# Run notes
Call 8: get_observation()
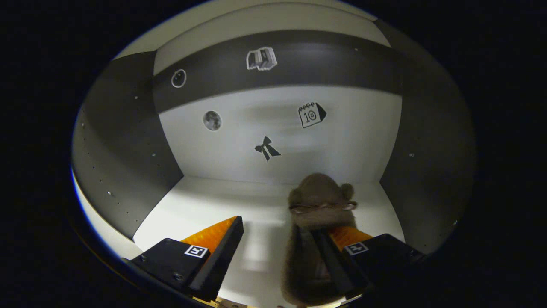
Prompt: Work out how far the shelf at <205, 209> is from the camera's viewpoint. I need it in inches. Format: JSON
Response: {"answer_in": 8.6}

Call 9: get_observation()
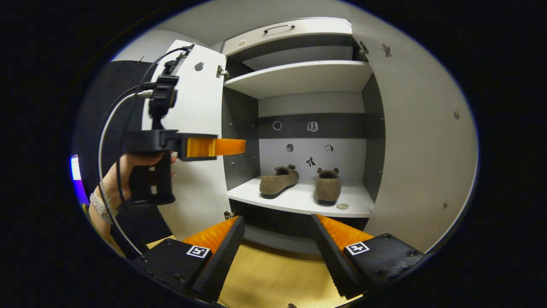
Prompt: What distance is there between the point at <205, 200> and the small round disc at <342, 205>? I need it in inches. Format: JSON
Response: {"answer_in": 15.7}

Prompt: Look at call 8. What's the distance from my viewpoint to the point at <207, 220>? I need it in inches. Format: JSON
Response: {"answer_in": 7.6}

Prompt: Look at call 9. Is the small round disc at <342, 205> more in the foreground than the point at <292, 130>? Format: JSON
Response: {"answer": true}

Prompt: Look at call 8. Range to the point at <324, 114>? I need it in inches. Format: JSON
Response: {"answer_in": 7.2}

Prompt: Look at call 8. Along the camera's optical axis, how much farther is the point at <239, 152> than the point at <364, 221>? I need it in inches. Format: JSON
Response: {"answer_in": 3.4}

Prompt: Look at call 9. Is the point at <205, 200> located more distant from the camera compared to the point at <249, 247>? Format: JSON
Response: {"answer": false}

